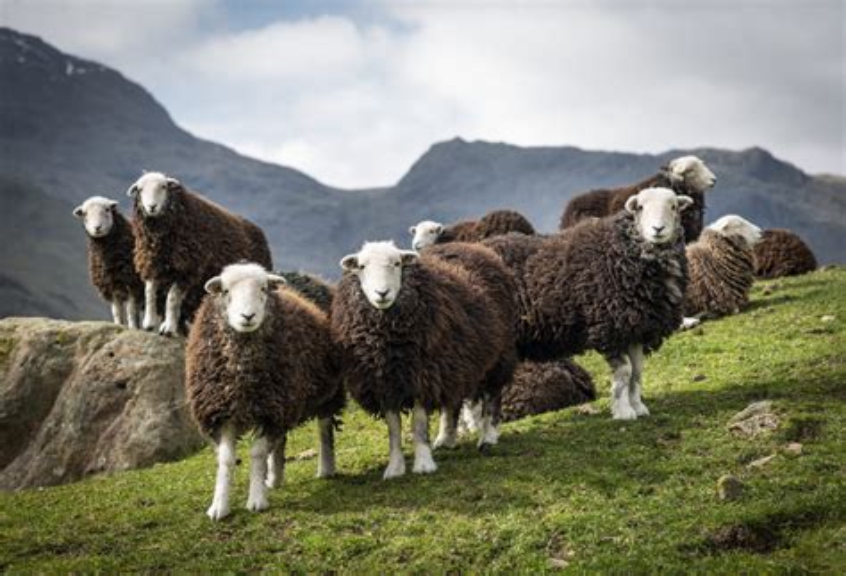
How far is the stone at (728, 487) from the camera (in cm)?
1027.3
